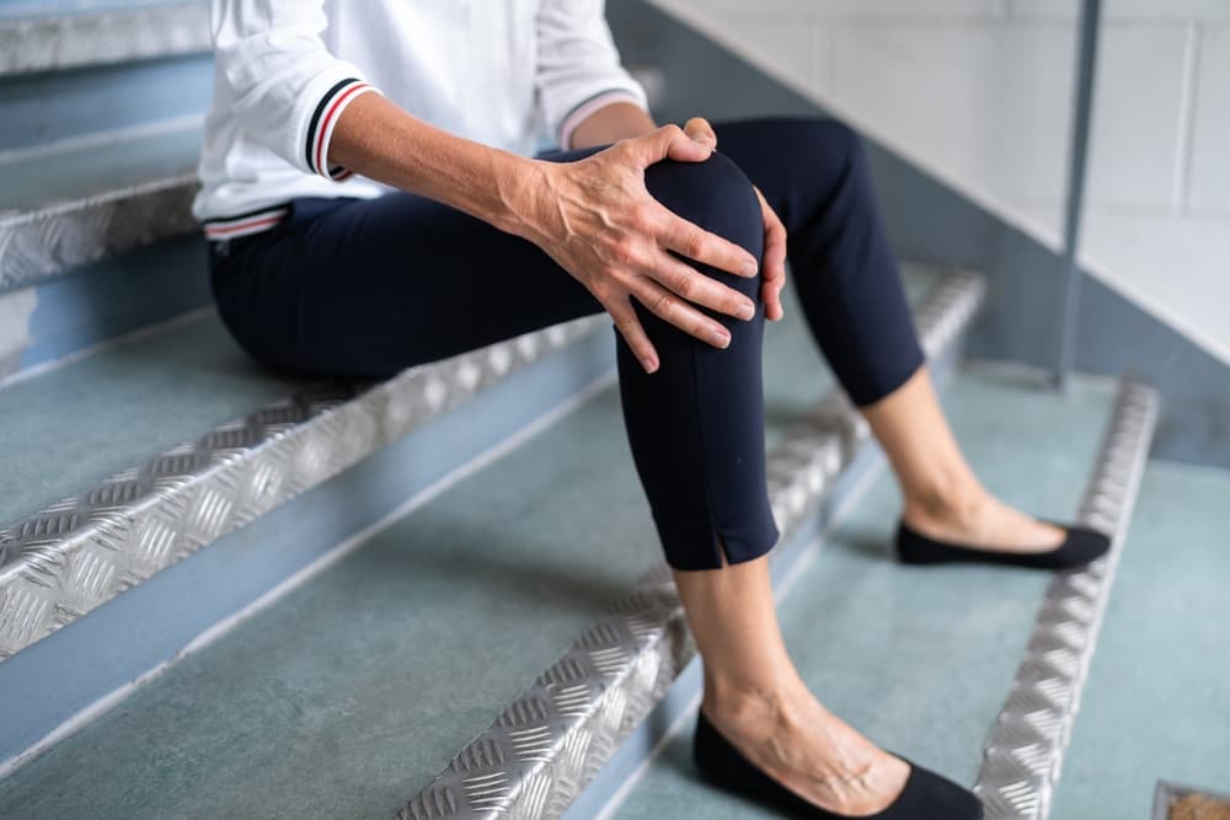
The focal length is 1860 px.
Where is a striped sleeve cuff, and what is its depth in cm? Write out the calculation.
Location: (327, 126)
Opposite edges: (315, 172), (347, 79)
Apparent span = √((347 - 315)² + (172 - 79)²) = 98 px
Actual span ≈ 8.6 cm
Distance = focal length × actual span / apparent span = 1860 × 8.6 / 98 = 163.2 cm
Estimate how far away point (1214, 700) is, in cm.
201.6
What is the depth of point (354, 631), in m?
1.82
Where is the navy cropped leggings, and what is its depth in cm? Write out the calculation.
Location: (515, 287)
Opposite edges: (215, 291), (909, 326)
Apparent span = √((909 - 215)² + (326 - 291)²) = 695 px
Actual span ≈ 64.4 cm
Distance = focal length × actual span / apparent span = 1860 × 64.4 / 695 = 172.4 cm
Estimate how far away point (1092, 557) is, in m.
2.12
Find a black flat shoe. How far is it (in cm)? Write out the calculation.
Location: (956, 553)
Opposite edges: (897, 551), (1108, 548)
Apparent span = √((1108 - 897)² + (551 - 548)²) = 211 px
Actual span ≈ 24.2 cm
Distance = focal length × actual span / apparent span = 1860 × 24.2 / 211 = 213.3 cm
